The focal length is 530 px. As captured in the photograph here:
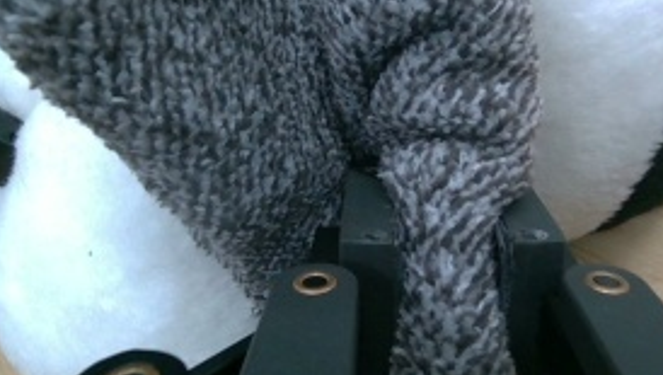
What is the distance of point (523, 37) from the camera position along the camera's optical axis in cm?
7.8

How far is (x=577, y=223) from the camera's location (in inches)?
5.49

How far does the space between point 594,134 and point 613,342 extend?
79mm

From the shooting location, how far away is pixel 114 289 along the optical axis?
5.30 inches

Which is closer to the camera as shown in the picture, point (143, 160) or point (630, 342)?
point (630, 342)

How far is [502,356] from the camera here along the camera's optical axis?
0.244ft

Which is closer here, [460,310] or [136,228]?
[460,310]

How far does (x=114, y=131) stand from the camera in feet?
0.327

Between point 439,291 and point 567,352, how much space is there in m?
0.019

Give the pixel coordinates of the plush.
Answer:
(625,13)

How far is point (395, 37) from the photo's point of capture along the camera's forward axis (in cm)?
7.9

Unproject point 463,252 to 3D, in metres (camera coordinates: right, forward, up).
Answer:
(0.020, 0.076, -0.010)

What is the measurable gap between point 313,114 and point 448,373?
4.8cm

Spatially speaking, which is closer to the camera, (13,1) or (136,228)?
(13,1)

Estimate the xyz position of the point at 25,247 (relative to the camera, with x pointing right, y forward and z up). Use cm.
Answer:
(-7.6, 14.0, -1.5)

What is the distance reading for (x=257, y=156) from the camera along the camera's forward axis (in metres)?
0.090

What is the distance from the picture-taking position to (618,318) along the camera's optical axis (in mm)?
62

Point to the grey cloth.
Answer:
(444, 231)

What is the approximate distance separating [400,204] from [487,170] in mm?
15
